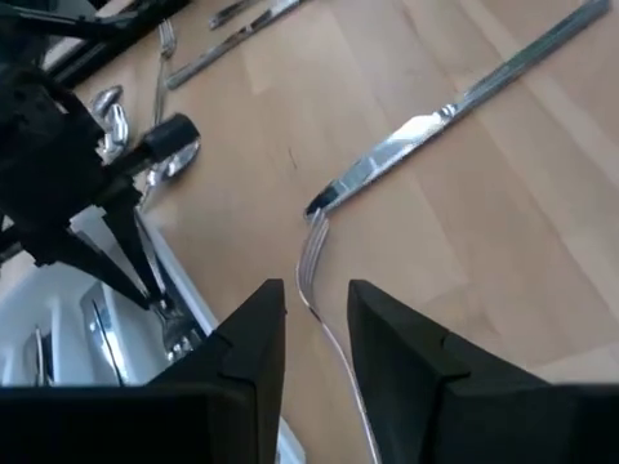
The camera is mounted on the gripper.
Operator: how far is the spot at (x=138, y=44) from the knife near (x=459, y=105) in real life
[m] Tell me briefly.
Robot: distance from the knife near (x=459, y=105) to the spot at (x=138, y=44) is roughly 0.475m
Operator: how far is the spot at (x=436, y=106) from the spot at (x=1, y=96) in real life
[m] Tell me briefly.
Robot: distance from the spot at (x=1, y=96) to the spot at (x=436, y=106) is roughly 0.265m
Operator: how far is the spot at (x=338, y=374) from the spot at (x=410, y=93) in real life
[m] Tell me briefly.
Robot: distance from the spot at (x=410, y=93) to the spot at (x=338, y=374) is roughly 0.200m
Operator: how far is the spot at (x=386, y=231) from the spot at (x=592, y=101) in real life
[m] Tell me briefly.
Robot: distance from the spot at (x=592, y=101) to the spot at (x=386, y=231) is roughly 0.134m
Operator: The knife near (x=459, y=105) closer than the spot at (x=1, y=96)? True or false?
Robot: False.
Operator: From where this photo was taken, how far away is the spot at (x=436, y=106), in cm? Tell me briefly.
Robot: The distance from the camera to the spot at (x=436, y=106) is 29.0cm.
